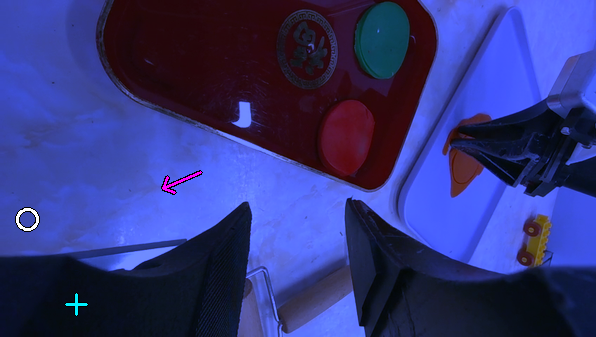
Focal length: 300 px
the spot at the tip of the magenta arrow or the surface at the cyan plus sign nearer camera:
the surface at the cyan plus sign
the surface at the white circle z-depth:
151mm
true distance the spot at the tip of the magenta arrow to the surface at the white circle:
65mm
